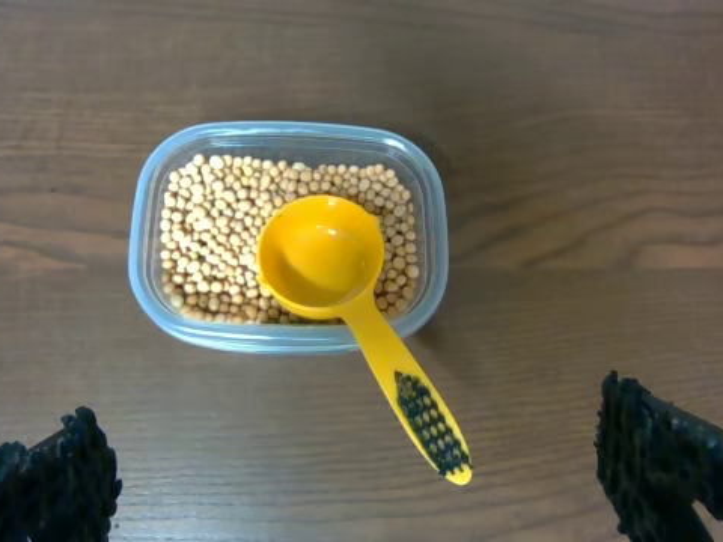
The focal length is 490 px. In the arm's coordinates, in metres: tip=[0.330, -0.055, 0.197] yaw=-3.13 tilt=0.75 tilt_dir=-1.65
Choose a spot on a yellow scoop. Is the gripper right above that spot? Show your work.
Yellow scoop: at (321, 240)
Where the gripper would land: (307, 433)
Gap right in the image ≈ 0.003 m
Gap up in the image ≈ 0.102 m
Image right, in the arm's axes = (cos(yaw), sin(yaw)) = (cos(-3.13), sin(-3.13)) = (-1.000, -0.012)
Image up, in the arm's axes = (-sin(yaw), cos(yaw)) = (0.012, -1.000)
Move = gap right * image right + gap up * image up = 0.003 * (-1.000, -0.012) + 0.102 * (0.012, -1.000) = (-0.002, -0.102) m
Target = tip + move = (0.330, -0.055) + (-0.002, -0.102) = (0.328, -0.157) m
Distance to move = sqrt((-0.002)^2 + (-0.102)^2) = 0.102 m
Lined up (within 0.02 m)? 0.102 >= 0.02, so no
